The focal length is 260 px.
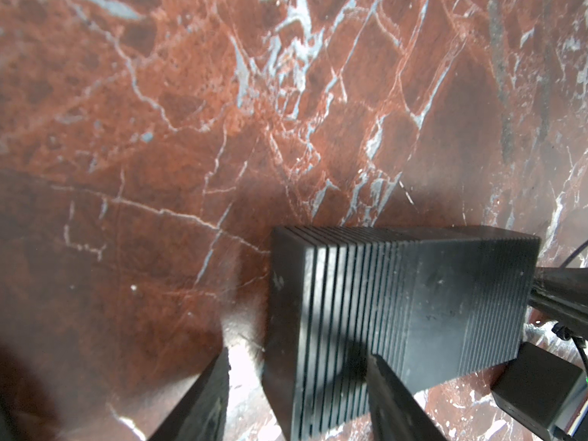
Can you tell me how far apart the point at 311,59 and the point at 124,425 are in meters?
0.139

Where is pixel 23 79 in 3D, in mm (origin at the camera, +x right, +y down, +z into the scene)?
(-69, -34, 67)

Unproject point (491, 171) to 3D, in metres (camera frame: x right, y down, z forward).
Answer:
(0.117, -0.027, 0.151)

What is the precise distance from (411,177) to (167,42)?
111 millimetres

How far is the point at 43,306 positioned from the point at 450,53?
18.4cm

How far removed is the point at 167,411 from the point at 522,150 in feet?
0.748

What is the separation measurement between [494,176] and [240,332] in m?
0.164

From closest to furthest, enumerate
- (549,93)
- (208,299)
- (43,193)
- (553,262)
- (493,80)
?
(43,193)
(208,299)
(493,80)
(549,93)
(553,262)

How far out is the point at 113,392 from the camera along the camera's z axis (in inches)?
3.41

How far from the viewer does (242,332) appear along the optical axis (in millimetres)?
102

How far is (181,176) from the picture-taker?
85 mm

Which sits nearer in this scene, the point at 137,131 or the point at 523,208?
the point at 137,131

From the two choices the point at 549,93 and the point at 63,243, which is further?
the point at 549,93

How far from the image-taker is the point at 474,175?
0.145m

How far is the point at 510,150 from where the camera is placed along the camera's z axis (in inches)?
6.11

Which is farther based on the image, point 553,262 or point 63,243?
point 553,262

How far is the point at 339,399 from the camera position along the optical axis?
0.093 m

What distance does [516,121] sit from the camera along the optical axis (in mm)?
153

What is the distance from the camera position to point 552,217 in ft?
0.623

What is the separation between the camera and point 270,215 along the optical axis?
99mm

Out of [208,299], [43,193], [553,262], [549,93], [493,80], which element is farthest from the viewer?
[553,262]

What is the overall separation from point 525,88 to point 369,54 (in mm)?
116

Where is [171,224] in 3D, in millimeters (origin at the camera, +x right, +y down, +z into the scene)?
(-40, 1, 86)
